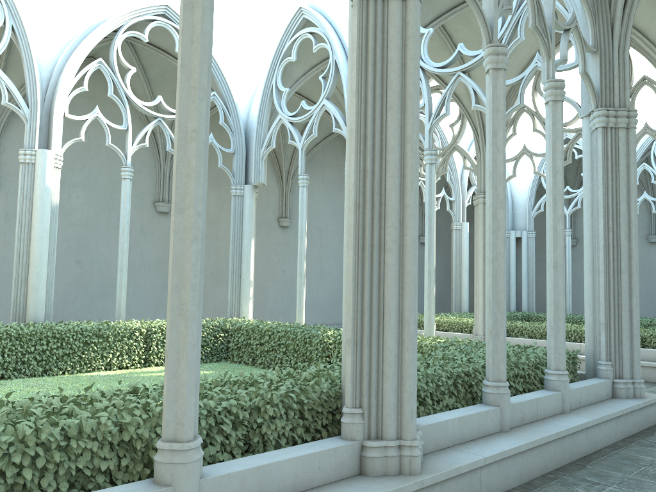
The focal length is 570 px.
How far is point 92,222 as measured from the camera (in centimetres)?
1535

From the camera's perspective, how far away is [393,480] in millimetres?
3846

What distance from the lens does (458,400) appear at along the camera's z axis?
219 inches

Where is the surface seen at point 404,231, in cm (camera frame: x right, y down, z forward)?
(56, -10, 413)

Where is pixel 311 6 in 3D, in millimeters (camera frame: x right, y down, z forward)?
(-357, -5232, 12422)

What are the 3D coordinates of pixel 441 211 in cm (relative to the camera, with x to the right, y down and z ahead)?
(527, -163, 2646)

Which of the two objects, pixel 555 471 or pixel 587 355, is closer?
pixel 555 471

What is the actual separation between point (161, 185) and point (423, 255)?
12.8 m

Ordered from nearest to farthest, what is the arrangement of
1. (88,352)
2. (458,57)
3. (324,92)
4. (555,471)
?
1. (555,471)
2. (458,57)
3. (88,352)
4. (324,92)

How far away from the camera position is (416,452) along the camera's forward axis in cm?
397

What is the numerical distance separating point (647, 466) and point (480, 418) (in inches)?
74.3

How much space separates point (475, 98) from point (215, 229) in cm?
1084

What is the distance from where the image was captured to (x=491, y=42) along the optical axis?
18.5ft

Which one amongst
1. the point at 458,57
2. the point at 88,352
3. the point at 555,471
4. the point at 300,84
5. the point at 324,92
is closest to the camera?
the point at 555,471

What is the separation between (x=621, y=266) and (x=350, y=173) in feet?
15.8

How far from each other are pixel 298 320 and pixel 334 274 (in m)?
9.66

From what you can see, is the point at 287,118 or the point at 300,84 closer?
the point at 287,118

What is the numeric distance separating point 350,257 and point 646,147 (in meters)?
18.9

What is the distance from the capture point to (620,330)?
7224 mm

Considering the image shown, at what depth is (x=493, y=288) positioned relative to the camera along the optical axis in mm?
5398

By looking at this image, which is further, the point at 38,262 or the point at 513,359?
the point at 38,262

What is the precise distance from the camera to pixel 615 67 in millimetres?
7509

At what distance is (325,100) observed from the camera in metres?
11.7
